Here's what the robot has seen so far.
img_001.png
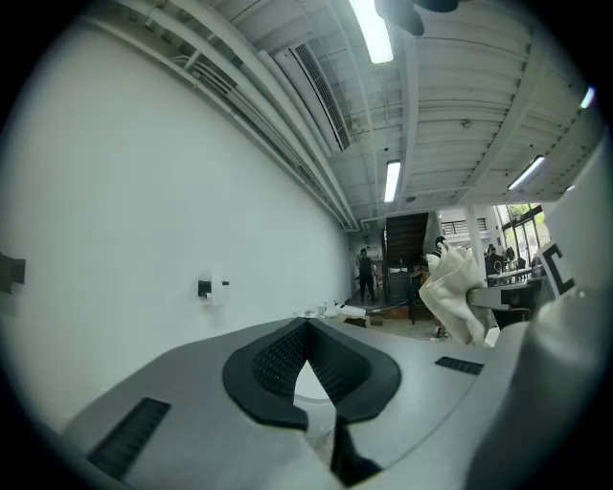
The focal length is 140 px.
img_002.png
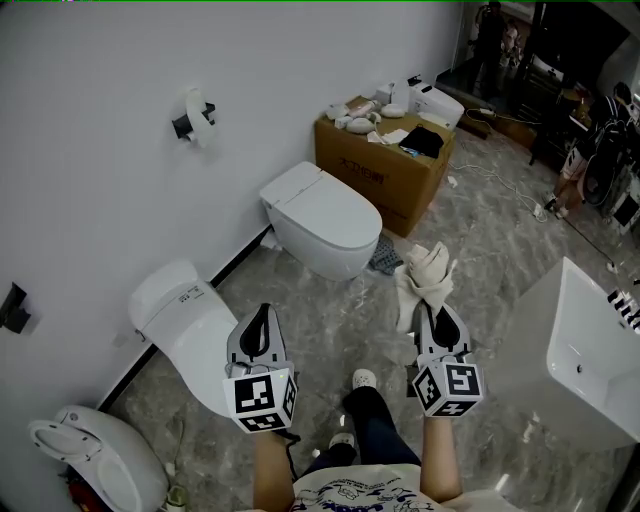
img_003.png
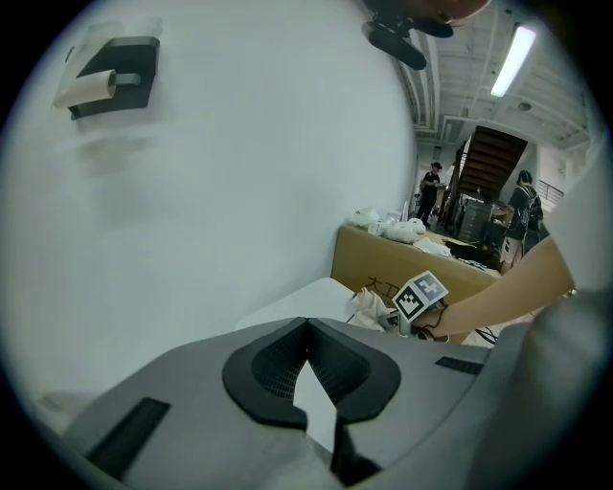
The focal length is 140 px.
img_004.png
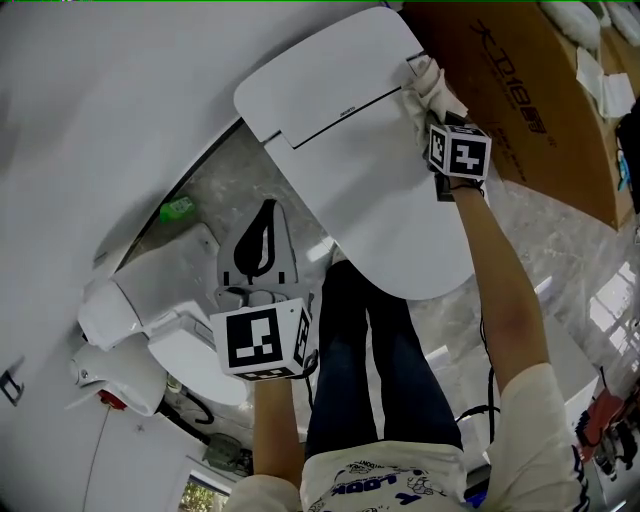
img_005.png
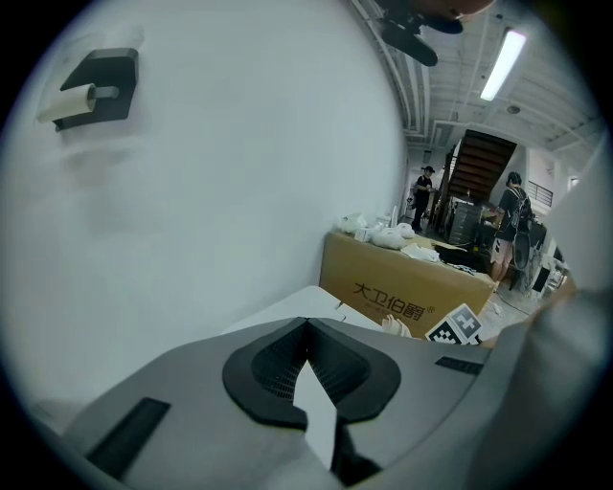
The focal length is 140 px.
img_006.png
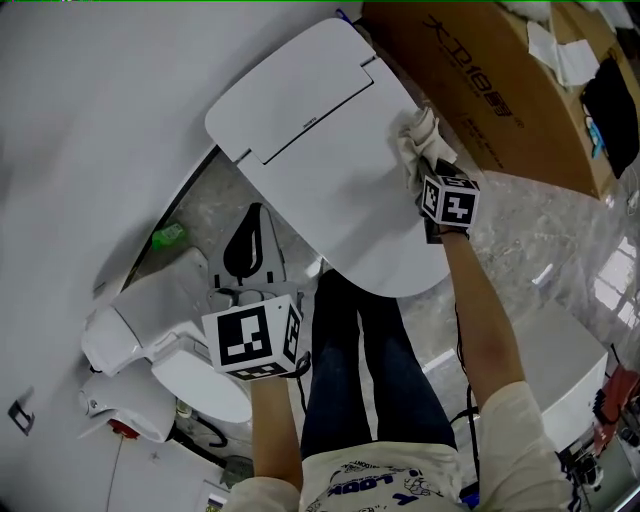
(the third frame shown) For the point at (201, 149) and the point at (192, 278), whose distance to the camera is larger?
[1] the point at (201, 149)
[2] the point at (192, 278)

[2]

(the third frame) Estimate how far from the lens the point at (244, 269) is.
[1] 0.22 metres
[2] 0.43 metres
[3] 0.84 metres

[2]

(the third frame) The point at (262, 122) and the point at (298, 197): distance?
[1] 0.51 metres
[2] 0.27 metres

[2]

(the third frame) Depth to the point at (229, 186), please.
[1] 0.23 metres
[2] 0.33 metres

[2]

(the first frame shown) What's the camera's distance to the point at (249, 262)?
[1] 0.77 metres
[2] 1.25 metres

[2]

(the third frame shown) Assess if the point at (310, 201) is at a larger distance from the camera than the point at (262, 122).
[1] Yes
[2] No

[1]

